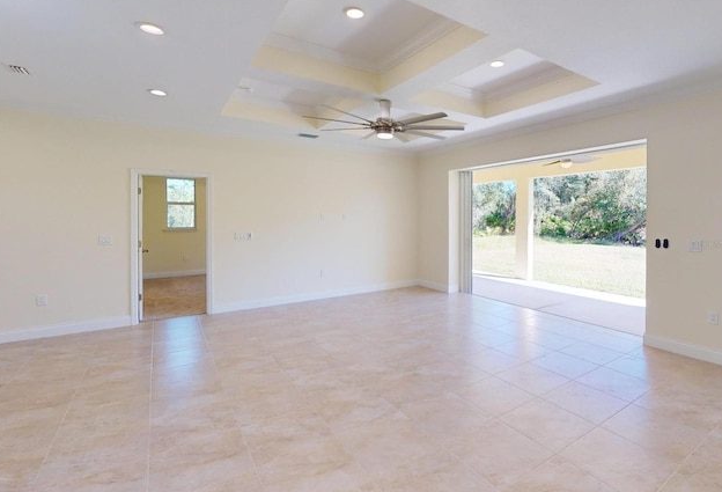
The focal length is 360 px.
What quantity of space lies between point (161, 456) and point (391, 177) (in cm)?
576

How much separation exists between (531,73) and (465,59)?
1307 millimetres

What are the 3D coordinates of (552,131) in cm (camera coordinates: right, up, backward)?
(258, 154, -484)

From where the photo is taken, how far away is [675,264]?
3.77m

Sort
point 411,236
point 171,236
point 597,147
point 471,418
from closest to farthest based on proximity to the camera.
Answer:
point 471,418
point 597,147
point 411,236
point 171,236

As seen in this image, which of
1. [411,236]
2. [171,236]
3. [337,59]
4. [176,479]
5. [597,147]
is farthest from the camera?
[171,236]

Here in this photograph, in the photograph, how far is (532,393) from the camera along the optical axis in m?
2.90

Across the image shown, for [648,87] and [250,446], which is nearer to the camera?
[250,446]

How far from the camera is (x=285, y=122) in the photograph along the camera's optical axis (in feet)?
16.2

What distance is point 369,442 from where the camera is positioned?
2283mm

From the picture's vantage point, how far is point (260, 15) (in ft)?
7.53

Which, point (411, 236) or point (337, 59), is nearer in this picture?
point (337, 59)

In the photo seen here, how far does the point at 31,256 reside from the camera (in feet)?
13.9

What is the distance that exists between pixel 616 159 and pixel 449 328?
5.14m

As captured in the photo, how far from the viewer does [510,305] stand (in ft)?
19.3

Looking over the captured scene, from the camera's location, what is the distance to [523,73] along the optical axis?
12.5 feet

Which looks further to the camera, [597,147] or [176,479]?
[597,147]

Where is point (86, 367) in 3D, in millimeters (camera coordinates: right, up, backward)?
(-2594, -1147, -3425)

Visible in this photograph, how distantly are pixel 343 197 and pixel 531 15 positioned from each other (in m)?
4.41

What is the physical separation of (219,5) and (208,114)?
2.49 m

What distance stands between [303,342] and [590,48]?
12.6 ft

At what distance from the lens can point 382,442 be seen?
228cm

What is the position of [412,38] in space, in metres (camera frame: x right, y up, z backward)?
(0.45, 1.79, -3.11)
